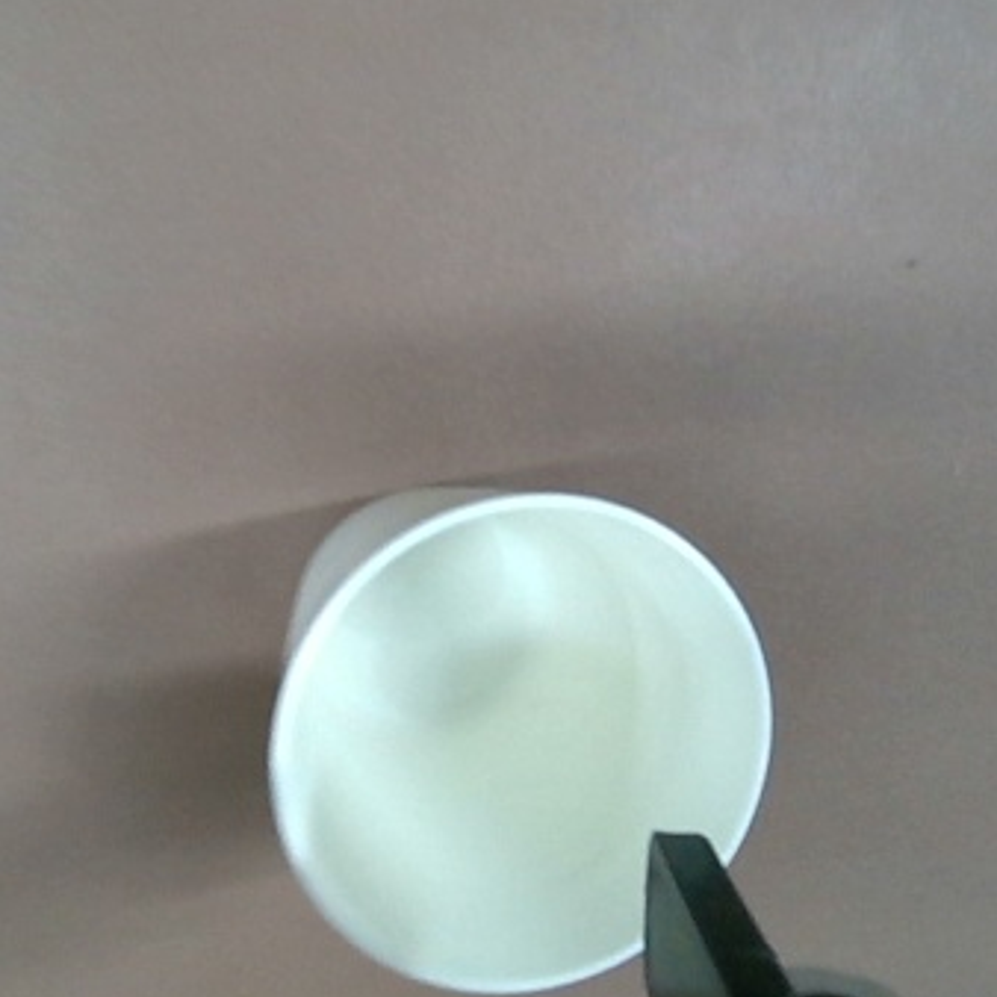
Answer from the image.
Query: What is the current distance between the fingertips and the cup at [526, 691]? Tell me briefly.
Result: 8.5 cm from the fingertips.
